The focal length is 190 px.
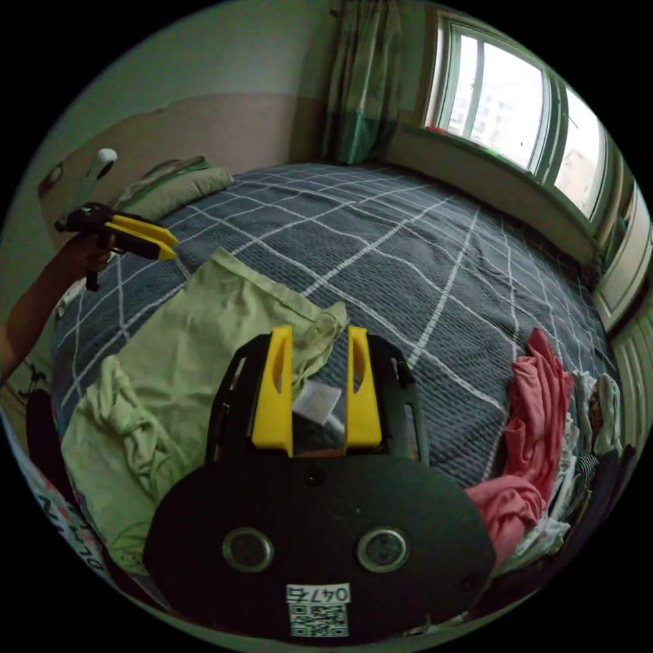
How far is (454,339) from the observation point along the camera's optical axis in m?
0.346

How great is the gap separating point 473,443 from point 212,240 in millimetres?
776

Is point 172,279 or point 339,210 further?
point 339,210

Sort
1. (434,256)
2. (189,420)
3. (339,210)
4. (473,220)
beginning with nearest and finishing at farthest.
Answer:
(189,420) → (434,256) → (339,210) → (473,220)

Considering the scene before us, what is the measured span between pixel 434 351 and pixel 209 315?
0.428m

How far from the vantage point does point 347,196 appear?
0.731m

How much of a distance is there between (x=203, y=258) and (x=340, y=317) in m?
0.399

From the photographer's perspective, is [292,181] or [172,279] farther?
[292,181]

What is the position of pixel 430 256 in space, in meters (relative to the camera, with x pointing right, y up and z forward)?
(0.309, 0.224, 0.505)

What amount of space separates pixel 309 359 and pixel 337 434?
0.107 m

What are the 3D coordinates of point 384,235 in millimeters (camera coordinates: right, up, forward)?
(174, 294, 539)

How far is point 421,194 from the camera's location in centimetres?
93.9

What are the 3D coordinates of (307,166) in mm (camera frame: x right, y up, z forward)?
(-166, 1277, 1173)

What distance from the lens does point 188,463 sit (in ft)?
0.585

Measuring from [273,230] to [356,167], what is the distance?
138.7 centimetres

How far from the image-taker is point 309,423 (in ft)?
0.747

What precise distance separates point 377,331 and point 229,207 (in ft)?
2.516

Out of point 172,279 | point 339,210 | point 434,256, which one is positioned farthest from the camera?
point 339,210

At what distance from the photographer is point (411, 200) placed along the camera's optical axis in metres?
0.819

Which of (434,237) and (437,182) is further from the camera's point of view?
(437,182)

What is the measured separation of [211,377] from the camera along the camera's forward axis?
10.10 inches

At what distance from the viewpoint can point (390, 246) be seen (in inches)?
19.83

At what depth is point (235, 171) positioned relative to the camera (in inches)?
42.50
